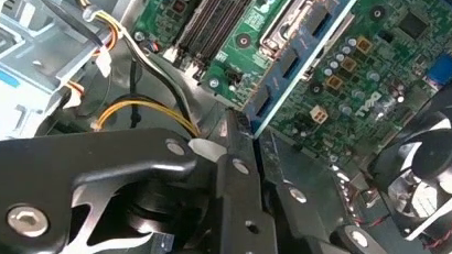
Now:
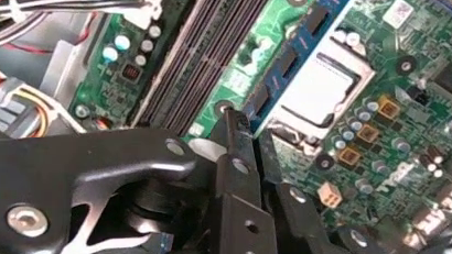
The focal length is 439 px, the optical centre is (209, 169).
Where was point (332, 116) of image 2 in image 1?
[322, 49]
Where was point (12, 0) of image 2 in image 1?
out of view
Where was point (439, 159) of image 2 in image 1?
[401, 87]
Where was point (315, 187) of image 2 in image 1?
[308, 109]
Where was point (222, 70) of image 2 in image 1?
[244, 9]
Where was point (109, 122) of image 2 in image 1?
[158, 46]
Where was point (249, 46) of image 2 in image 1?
out of view
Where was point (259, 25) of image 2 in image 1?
out of view
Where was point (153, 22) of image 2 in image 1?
out of view
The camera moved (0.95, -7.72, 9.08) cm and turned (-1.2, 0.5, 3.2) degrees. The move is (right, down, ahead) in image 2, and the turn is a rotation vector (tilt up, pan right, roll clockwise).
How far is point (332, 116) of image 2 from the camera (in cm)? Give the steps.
In image 1: (322, 49)
Lens distortion: small
Without the rotation = (322, 49) rotated by (1.2, -0.5, -3.2) degrees = (311, 33)
Parallax in y = 33 − 116 = -83 px
Pixels from centre = 33 − 169 = -136 px
Depth = (focal length × move down − pixels from centre × move ahead) / parallax = (439 × (-7.72) − (-136) × 9.08) / (-83) = (-3389.08 − (-1234.88)) / (-83) = -2154.2 / (-83) = 26.0 cm
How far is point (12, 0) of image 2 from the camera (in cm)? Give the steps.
In image 1: out of view, so can't triangulate
Depth by eye ≈ 17.5 cm
